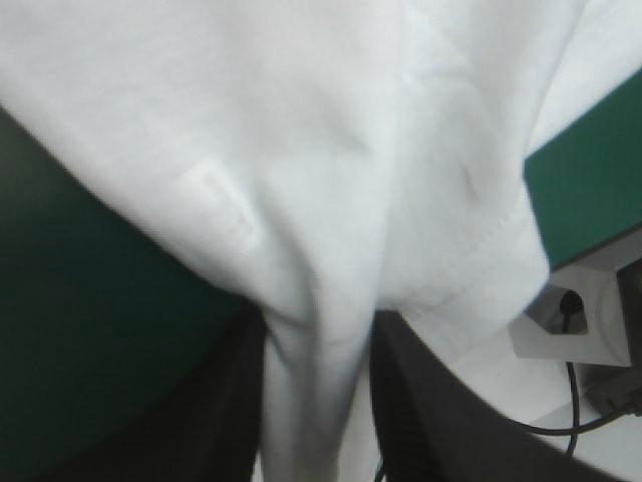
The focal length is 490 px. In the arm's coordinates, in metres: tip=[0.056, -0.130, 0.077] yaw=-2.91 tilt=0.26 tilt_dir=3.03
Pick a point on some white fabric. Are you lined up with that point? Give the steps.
White fabric: pixel (322, 153)
Going straight down, the gripper lands at: (323, 346)
Offset right in the image ≈ 0.001 m
Offset up in the image ≈ 0.049 m
Image right, in the arm's axes = (cos(yaw), sin(yaw)) = (cos(-2.91), sin(-2.91)) = (-0.973, -0.230)
Image up, in the arm's axes = (-sin(yaw), cos(yaw)) = (0.230, -0.973)
Move = offset right × image right + offset up × image up = 0.001 × (-0.973, -0.230) + 0.049 × (0.230, -0.973) = (0.010, -0.048) m
Target = tip + move = (0.056, -0.130) + (0.010, -0.048) = (0.066, -0.178) m
Length of the move = √(0.010² + (-0.048)²) = 0.049 m
Lined up (within 0.02 m)? 0.049 ≥ 0.02, so no
